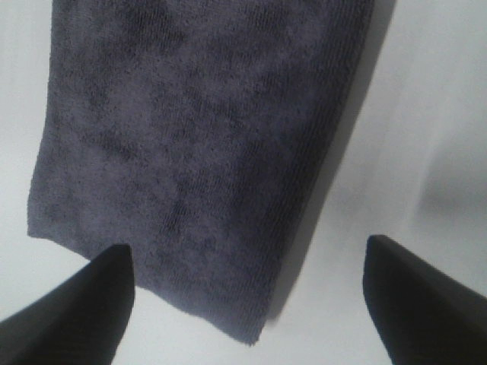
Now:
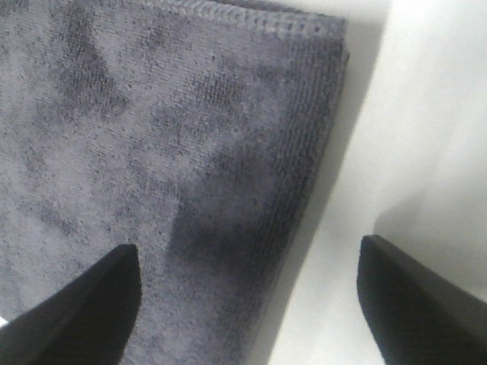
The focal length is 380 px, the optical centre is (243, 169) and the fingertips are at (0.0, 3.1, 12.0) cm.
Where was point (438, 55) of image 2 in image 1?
out of view
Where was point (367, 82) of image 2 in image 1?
[392, 6]
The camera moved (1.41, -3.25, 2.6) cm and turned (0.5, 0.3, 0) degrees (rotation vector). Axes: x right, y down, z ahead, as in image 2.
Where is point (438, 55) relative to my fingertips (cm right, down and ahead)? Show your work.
Same point in image 1: out of view, so can't triangulate
Depth ≈ 13.2 cm
Right of the camera = (x - centre x) * depth / focal length = (438 - 243) * 13.2 / 380 = 6.8 cm
Down from the camera = (y - centre y) * depth / focal length = (55 - 169) * 13.2 / 380 = -4.0 cm
From the fingertips = (right, down, depth) - fingertips = (6.8, -4.0, 13.2) - (0.0, 3.1, 12.0) = (6.8, -7.1, 1.2) cm
If I closed now, would that point be between the fingertips? no
